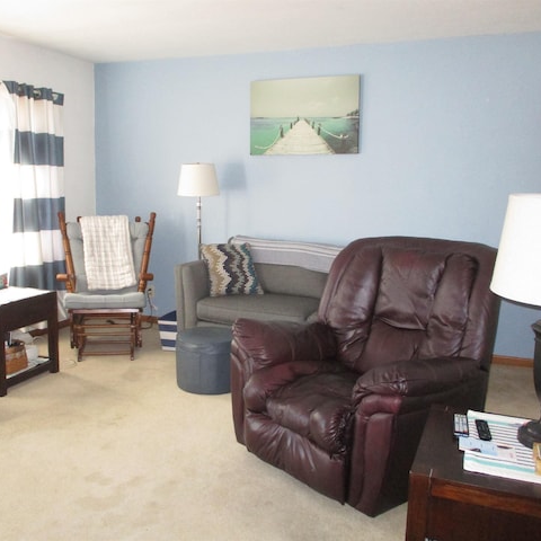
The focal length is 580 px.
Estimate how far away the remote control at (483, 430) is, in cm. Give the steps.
Opposite edges: (480, 419), (486, 441)
Actual size across the view ≈ 7.3 cm
Apparent size = √((486 − 480)² + (441 − 419)²) = 23 px
Depth = focal length × actual size ÷ apparent size = 580 × 7.3 ÷ 23 = 184.1 cm
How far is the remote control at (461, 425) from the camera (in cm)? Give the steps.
Opposite edges: (459, 413), (461, 436)
Actual size across the view ≈ 7.6 cm
Apparent size = √((461 − 459)² + (436 − 413)²) = 23 px
Depth = focal length × actual size ÷ apparent size = 580 × 7.6 ÷ 23 = 191.7 cm
